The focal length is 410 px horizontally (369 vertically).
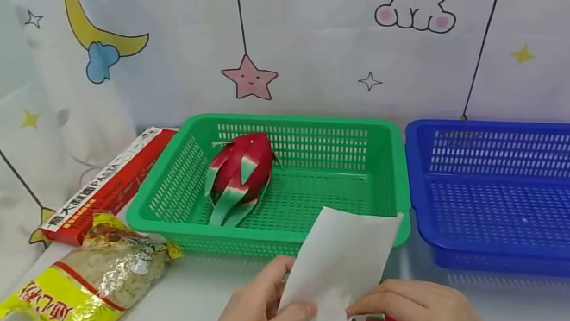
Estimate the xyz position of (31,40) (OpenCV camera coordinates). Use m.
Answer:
(-0.349, -0.183, 0.565)

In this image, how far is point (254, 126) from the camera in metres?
0.683

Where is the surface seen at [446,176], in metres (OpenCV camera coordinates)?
(0.265, 0.029, 0.658)

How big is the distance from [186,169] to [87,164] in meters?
0.195

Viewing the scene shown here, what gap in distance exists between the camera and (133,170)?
2.257ft

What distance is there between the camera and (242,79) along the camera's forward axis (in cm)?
71.9

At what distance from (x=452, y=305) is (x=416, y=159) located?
0.947 ft

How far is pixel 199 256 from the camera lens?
1.895 feet

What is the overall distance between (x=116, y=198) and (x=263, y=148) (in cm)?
24.5

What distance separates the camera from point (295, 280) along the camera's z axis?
0.303 metres

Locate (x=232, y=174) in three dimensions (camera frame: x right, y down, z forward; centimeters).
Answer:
(-7.6, 2.2, 59.4)

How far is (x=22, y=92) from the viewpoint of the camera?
1.805 feet

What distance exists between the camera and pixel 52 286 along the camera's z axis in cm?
49.6

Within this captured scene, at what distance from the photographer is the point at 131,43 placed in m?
0.713

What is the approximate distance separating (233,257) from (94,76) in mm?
408

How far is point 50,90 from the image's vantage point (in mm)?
602

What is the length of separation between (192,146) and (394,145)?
1.042 feet

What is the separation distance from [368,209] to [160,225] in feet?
0.983
